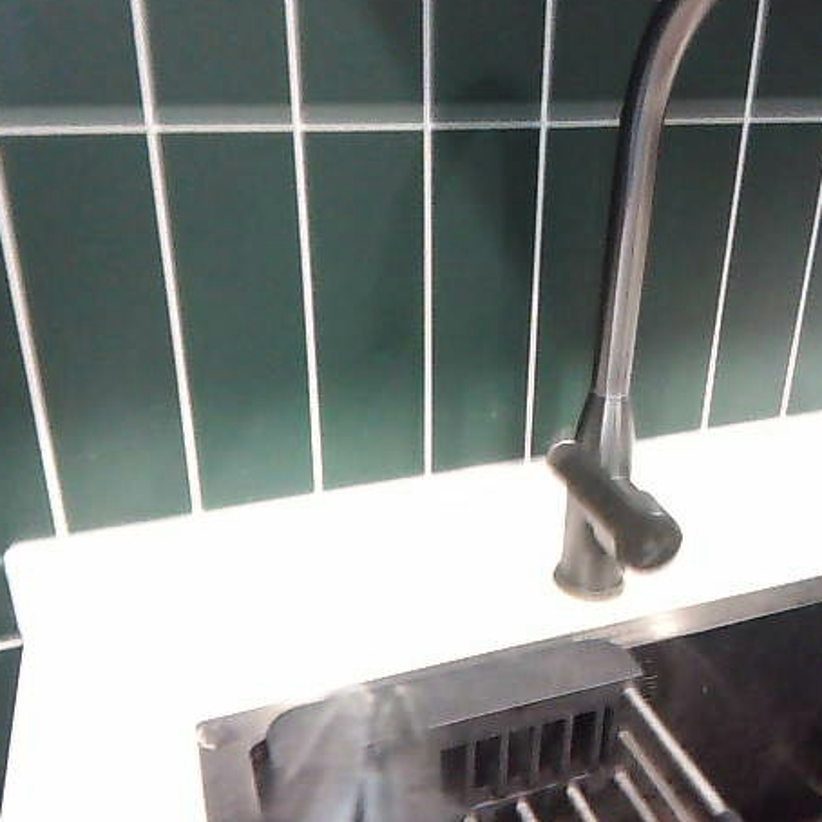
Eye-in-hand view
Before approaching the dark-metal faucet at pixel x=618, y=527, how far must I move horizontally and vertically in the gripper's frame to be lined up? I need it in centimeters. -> right 9.7 cm, down 20.7 cm
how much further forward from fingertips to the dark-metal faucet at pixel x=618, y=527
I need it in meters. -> 0.301 m
